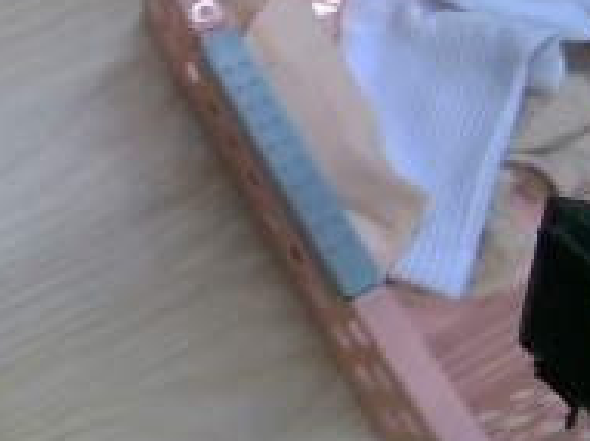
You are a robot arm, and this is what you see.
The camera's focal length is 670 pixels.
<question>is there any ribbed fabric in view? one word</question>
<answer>Yes</answer>
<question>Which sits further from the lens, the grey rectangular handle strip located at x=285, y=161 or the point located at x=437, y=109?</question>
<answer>The point located at x=437, y=109 is farther.</answer>
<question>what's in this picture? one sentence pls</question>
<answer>A pink perforated basket with a grey strip on its rim, holding white ribbed fabric and tan material, on a light wood-look surface.</answer>
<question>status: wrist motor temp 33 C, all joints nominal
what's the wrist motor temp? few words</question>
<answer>33 C</answer>
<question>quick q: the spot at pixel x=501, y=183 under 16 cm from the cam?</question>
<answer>nope</answer>
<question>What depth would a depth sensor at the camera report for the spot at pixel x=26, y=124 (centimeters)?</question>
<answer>The spot at pixel x=26, y=124 sits about 24.0 cm away.</answer>
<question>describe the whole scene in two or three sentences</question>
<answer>A pink plastic basket with a pattern of holes sits on a pale wood-grain surface, with a grey dotted strip along its rim. Inside are a white ribbed piece of fabric and some tan or beige material. A black object, probably part of the gripper, pokes in from the right edge.</answer>
